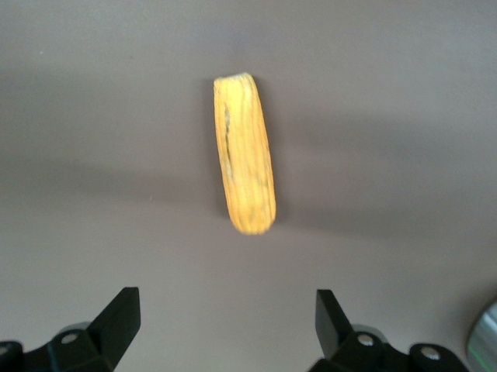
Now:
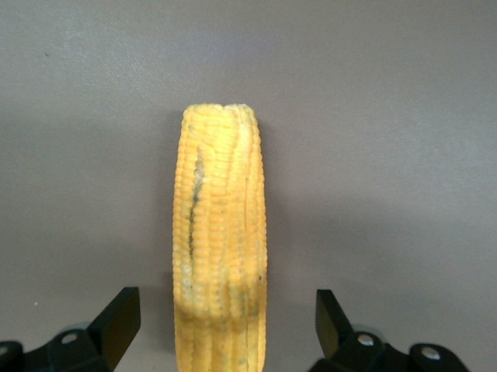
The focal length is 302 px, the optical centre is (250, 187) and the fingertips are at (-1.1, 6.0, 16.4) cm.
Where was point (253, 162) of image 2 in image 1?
[255, 105]
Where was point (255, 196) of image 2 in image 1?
[258, 124]
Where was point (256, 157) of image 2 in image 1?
[256, 103]
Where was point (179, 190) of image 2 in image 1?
[218, 126]
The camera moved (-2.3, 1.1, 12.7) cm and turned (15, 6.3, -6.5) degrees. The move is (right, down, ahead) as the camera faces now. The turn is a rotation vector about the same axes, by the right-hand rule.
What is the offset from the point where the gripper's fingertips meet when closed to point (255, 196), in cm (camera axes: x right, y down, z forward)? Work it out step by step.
In image 1: (258, 124)
Lens distortion: small
Without the rotation = (258, 124) rotated by (-15, -6.3, 6.5) degrees = (227, 203)
Shift in x = 227 - 255 = -28 px
Pixels from centre = 227 - 250 = -23 px
Depth = (focal length * move right - pixels from centre * move ahead) / shift = (302 * (-2.3) - (-23) * 12.7) / (-28) = (-694.6 - (-292.1)) / (-28) = -402.5 / (-28) = 14.4 cm
Right of the camera = (x - centre x) * depth / focal length = (255 - 250) * 14.4 / 302 = 0.2 cm
Down from the camera = (y - centre y) * depth / focal length = (196 - 187) * 14.4 / 302 = 0.4 cm
Offset = (right, down, depth) - fingertips = (0.2, 0.4, 14.4) - (-1.1, 6.0, 16.4) = (1.3, -5.6, -2.0) cm
Between the fingers? no
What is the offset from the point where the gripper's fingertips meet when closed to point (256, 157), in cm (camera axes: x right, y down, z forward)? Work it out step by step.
In image 1: (256, 103)
Lens distortion: small
Without the rotation = (256, 103) rotated by (-15, -6.3, 6.5) degrees = (228, 183)
Shift in x = 228 - 256 = -28 px
Pixels from centre = 228 - 250 = -22 px
Depth = (focal length * move right - pixels from centre * move ahead) / shift = (302 * (-2.3) - (-22) * 12.7) / (-28) = (-694.6 - (-279.4)) / (-28) = -415.2 / (-28) = 14.8 cm
Right of the camera = (x - centre x) * depth / focal length = (256 - 250) * 14.8 / 302 = 0.3 cm
Down from the camera = (y - centre y) * depth / focal length = (157 - 187) * 14.8 / 302 = -1.5 cm
Offset = (right, down, depth) - fingertips = (0.3, -1.5, 14.8) - (-1.1, 6.0, 16.4) = (1.4, -7.5, -1.6) cm
Between the fingers? no
